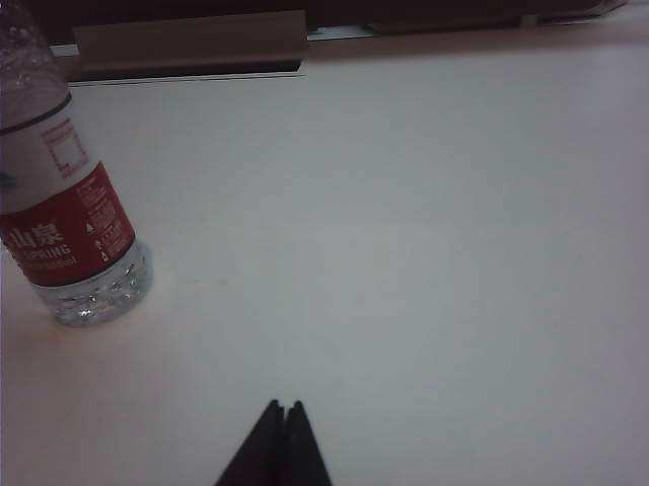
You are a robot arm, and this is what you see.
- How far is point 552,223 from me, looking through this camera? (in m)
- 0.32 metres
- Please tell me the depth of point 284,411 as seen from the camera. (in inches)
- 9 inches
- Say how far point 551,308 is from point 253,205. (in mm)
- 231 millimetres
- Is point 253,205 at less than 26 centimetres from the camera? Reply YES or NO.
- NO
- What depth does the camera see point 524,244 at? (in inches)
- 12 inches
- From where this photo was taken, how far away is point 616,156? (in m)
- 0.38 metres
